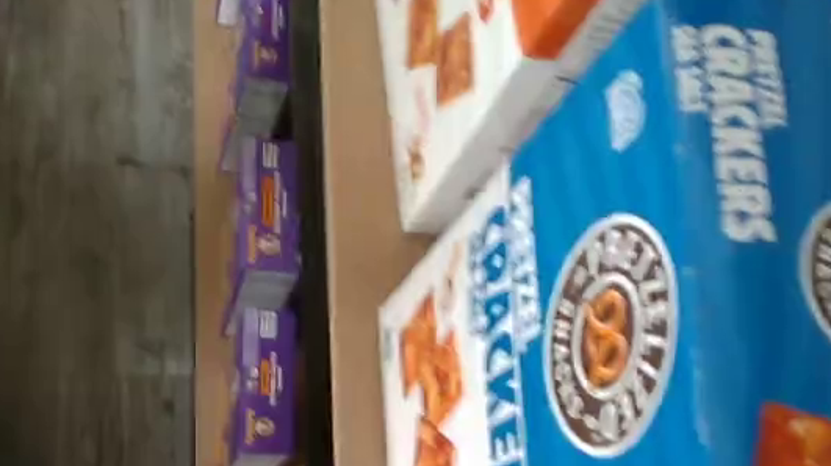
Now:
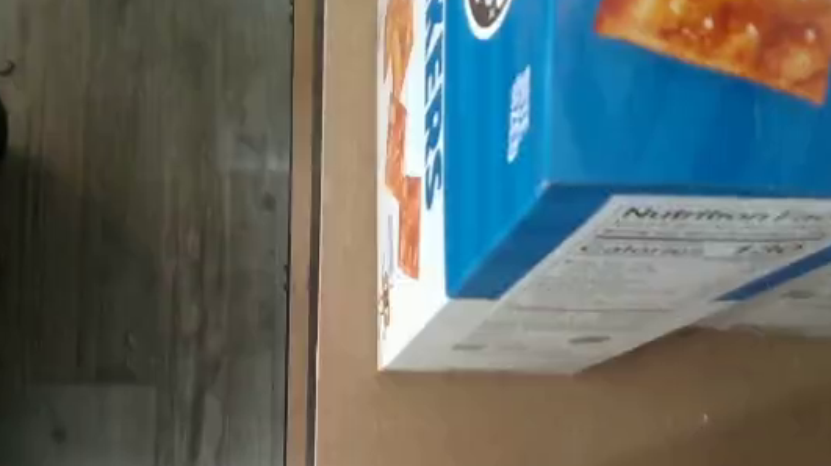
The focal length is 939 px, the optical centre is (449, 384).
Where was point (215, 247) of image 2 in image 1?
[113, 454]
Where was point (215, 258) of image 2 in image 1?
[113, 465]
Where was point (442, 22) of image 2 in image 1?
[516, 406]
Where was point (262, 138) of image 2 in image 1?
[160, 343]
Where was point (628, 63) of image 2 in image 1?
out of view
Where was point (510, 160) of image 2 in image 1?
out of view
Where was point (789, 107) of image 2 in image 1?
out of view
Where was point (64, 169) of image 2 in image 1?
out of view
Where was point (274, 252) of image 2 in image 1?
[175, 455]
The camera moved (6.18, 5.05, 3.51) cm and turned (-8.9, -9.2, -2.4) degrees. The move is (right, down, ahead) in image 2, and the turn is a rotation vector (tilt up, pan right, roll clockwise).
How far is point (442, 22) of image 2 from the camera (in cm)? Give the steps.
Same point in image 1: (516, 406)
Lens distortion: small
Corrected for the turn = (516, 406) rotated by (8.9, 9.2, 2.4) degrees = (674, 264)
Shift in y = 264 - 22 = 242 px
Pixels from centre = 264 - 384 = -120 px
Depth = (focal length * move down - pixels from centre * move ahead) / shift = (939 * 5.05 - (-120) * 3.51) / 242 = (4741.95 - (-421.2)) / 242 = 5163.15 / 242 = 21.3 cm
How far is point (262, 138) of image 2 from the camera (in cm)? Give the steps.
Same point in image 1: (160, 343)
Lens distortion: small
Corrected for the turn = (160, 343) rotated by (8.9, 9.2, 2.4) degrees = (320, 190)
Shift in x = 320 - 262 = 58 px
Pixels from centre = 320 - 449 = -129 px
Depth = (focal length * move right - pixels from centre * move ahead) / shift = (939 * 6.18 - (-129) * 3.51) / 58 = (5803.02 - (-452.79)) / 58 = 6255.81 / 58 = 107.9 cm
